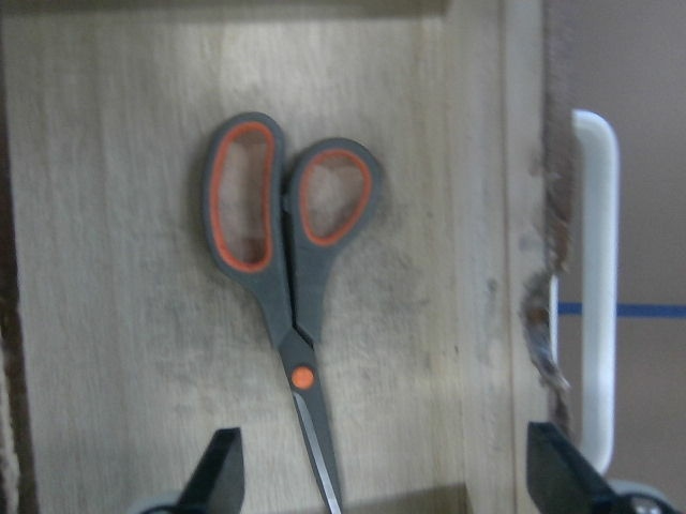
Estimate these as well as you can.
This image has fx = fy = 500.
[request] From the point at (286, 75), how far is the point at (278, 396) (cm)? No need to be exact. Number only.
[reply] 15
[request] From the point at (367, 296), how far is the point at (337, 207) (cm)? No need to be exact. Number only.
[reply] 4
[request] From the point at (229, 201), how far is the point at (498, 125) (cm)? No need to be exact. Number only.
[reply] 12
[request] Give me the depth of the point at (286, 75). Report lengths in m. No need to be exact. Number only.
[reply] 0.22
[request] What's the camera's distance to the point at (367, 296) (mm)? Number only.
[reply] 233
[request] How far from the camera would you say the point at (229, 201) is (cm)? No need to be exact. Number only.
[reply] 22
